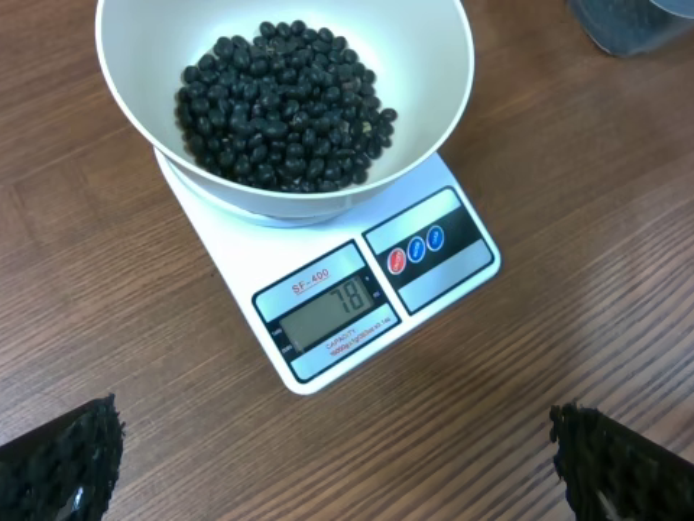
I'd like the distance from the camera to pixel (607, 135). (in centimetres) 35.2 cm
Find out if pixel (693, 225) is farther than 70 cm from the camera no
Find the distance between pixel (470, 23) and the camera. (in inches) 14.2 in
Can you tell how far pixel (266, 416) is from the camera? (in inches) 10.2 in
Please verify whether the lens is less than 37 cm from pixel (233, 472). yes
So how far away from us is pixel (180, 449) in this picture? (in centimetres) 24.7 cm
